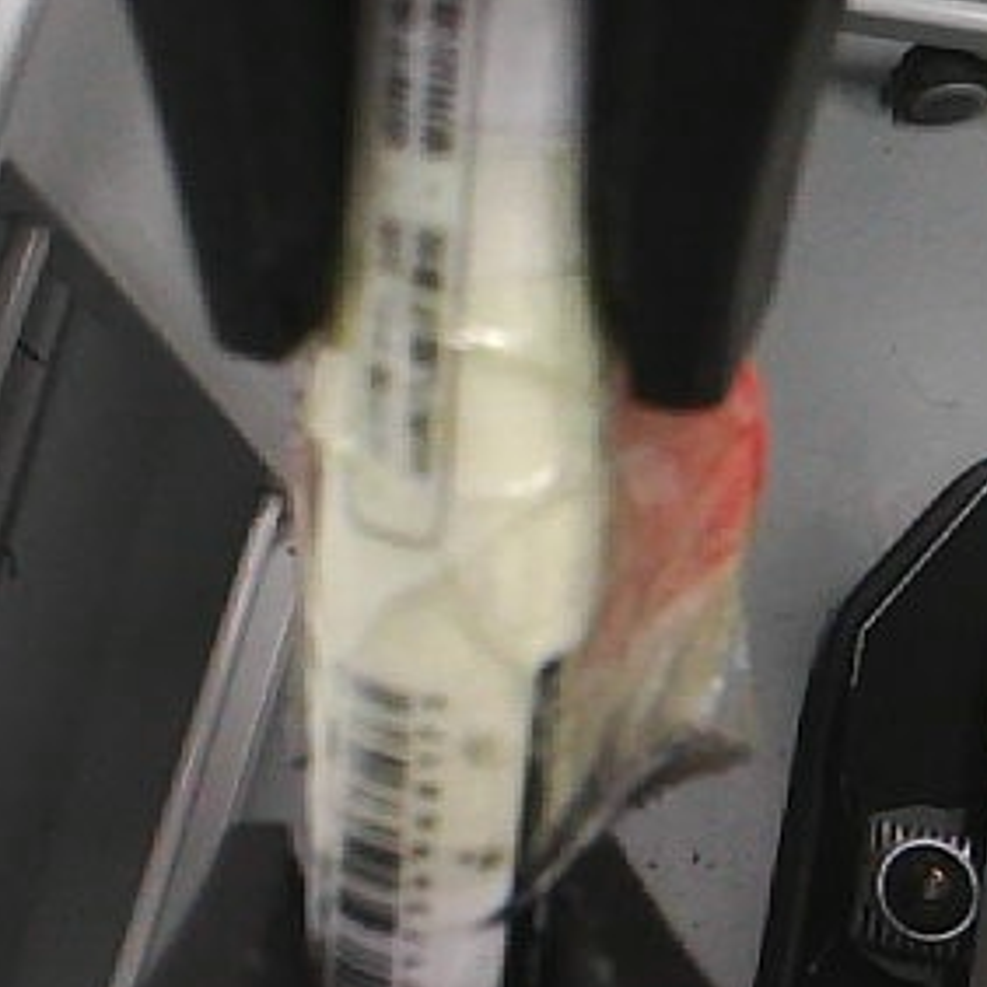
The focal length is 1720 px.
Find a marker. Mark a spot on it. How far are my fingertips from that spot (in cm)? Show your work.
Where the fingertips would meet: at (415, 949), depth: about 11.6 cm
Marker: at (456, 414), depth: about 8.5 cm
Ahead = object depth - fingertip depth = 8.5 - 11.6 = -3.1 cm
Right of the fingertips: about 0.2 cm
Down from the fingertips: about -3.5 cm
Total distance = sqrt(ahead^2 + right^2 + down^2) = sqrt((-3.1)^2 + 0.2^2 + (-3.5)^2) = 4.7 cm
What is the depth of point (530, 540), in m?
0.088
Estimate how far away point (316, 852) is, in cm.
9.8
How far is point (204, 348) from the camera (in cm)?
54.7
